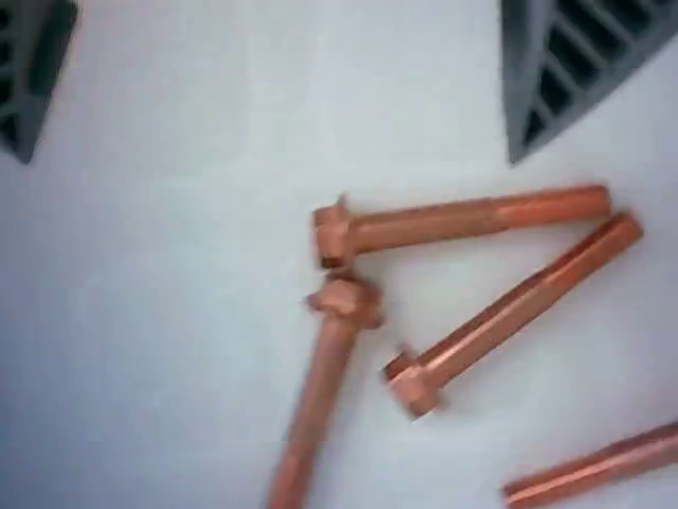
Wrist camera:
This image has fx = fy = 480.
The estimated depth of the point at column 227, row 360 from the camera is 9.4 inches.
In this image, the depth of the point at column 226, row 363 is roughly 9.4 inches.
